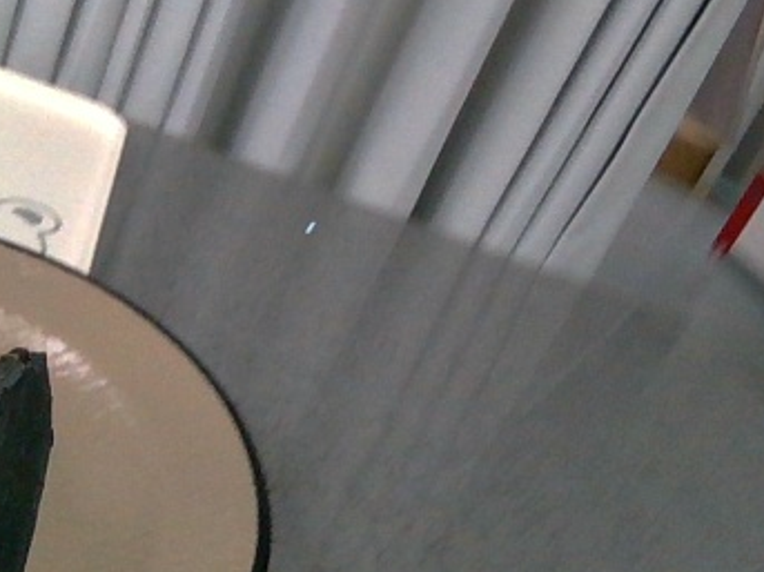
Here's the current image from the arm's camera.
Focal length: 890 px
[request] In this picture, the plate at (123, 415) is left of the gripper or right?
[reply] left
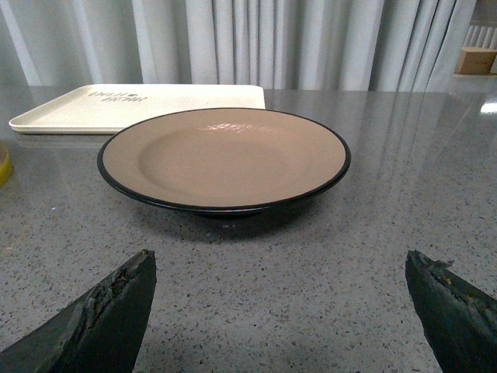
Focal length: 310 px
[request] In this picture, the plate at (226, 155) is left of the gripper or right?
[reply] left
